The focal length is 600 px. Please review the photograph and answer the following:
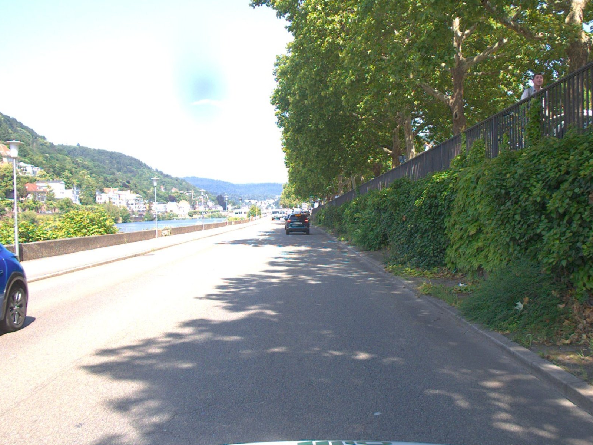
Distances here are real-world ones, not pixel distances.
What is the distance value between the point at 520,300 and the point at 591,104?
2561 millimetres

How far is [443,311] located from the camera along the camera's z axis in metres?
8.65

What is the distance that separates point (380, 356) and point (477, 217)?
19.4ft

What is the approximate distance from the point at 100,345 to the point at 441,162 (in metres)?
11.2

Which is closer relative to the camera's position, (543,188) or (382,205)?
(543,188)

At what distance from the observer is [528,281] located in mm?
7190

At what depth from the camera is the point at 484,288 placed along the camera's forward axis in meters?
7.92

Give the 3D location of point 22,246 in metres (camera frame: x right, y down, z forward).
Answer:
(-3.88, 0.32, 8.59)

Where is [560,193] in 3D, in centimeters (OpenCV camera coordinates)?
(290, -31, 649)

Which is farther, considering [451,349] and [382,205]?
[382,205]

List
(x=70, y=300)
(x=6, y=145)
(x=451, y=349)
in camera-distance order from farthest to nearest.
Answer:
(x=6, y=145), (x=70, y=300), (x=451, y=349)

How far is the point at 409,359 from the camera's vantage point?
5.91 metres

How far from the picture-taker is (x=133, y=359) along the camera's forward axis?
19.6ft

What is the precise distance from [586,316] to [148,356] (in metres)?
4.67

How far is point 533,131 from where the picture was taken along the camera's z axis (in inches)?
360

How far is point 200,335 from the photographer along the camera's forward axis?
7.02 meters

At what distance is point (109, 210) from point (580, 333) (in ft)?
94.1

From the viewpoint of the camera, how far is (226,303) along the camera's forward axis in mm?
9326

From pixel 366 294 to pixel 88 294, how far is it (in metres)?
5.05

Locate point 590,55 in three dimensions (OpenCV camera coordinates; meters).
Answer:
(3.67, -1.99, 7.38)

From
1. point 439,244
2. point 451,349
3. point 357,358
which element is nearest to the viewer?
point 357,358

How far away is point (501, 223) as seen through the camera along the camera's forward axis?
8.65 m

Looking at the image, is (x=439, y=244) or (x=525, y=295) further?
(x=439, y=244)
